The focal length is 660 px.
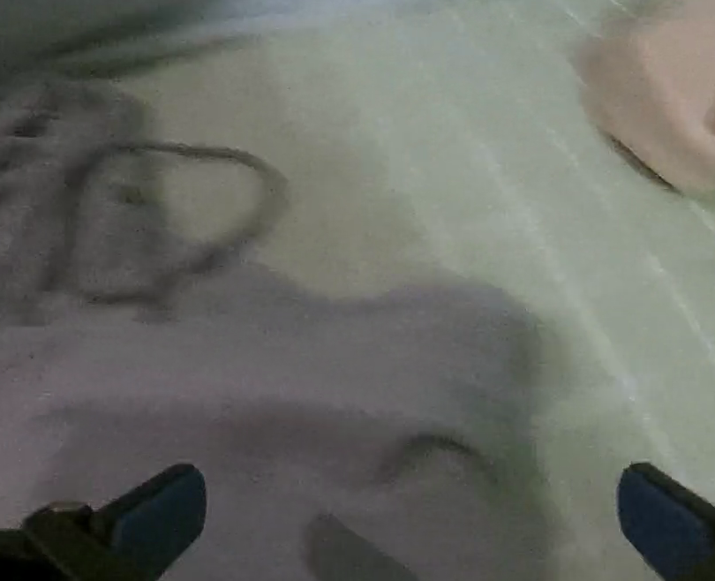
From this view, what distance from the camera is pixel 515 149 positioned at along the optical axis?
0.311m

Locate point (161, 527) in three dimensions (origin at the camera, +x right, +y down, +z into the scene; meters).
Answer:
(-0.035, 0.041, 0.107)

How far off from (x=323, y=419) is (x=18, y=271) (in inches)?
7.24

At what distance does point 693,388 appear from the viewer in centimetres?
21.3

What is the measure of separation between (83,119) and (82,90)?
0.041m

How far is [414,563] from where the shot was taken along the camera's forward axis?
195mm

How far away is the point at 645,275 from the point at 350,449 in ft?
0.448

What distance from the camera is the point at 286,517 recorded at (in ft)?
0.701

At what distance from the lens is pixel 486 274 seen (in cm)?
26.5

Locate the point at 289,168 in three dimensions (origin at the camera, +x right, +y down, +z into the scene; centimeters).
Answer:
(-3.5, -6.3, 33.5)

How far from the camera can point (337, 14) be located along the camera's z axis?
0.431 m

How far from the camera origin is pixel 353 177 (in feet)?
1.050

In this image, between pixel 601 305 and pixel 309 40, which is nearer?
pixel 601 305

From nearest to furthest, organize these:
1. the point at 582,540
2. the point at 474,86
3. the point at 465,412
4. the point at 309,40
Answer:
the point at 582,540, the point at 465,412, the point at 474,86, the point at 309,40

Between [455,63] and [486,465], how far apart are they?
25.2cm

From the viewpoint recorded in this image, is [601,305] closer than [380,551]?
No

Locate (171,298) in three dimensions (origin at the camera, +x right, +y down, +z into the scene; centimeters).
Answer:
(-8.3, 0.4, 28.3)

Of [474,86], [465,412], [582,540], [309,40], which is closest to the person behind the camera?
[582,540]

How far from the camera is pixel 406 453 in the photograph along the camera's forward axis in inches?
8.68

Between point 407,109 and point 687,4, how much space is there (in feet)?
0.528

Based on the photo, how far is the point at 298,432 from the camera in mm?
231

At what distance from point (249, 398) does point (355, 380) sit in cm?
4.0

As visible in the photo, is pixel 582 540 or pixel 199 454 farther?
pixel 199 454
